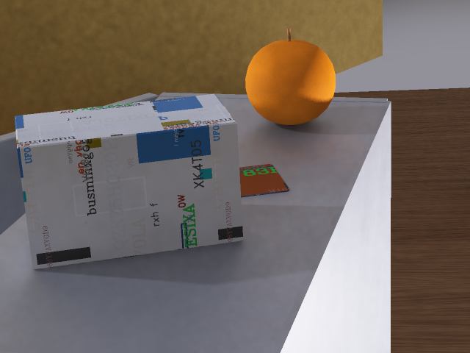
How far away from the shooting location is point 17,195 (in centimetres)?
84.2

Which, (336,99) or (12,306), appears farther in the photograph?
(336,99)

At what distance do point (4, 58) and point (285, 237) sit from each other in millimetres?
3566

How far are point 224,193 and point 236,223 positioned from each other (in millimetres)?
21

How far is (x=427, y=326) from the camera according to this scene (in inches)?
121.67

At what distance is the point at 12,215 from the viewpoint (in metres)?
0.843

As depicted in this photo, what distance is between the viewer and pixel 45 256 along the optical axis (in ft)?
1.945

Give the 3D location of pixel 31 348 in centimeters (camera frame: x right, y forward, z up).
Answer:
(-10.0, 51.0, -8.4)

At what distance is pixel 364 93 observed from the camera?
5.396m

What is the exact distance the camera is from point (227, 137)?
23.32 inches

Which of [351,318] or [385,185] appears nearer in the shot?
[351,318]

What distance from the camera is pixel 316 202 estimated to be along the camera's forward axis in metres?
0.668

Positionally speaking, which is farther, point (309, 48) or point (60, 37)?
point (60, 37)

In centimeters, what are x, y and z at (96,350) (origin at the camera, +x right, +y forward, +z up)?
(-6.7, 50.6, -8.4)

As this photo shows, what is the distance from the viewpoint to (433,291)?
3.294 m

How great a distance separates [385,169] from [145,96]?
222 millimetres

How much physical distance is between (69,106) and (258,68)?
360.8cm
